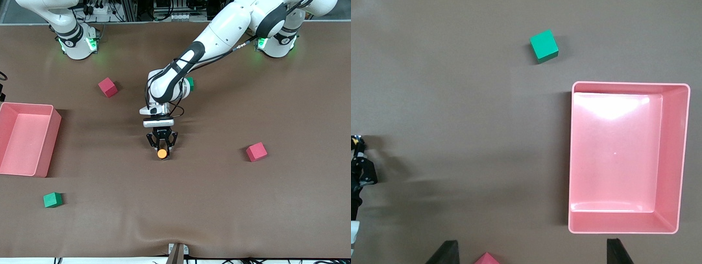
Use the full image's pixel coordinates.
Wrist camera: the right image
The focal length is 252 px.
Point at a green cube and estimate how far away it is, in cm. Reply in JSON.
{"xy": [544, 45], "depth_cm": 54.6}
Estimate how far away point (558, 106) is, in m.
0.61
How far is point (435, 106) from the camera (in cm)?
60.8
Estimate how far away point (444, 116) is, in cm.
61.2
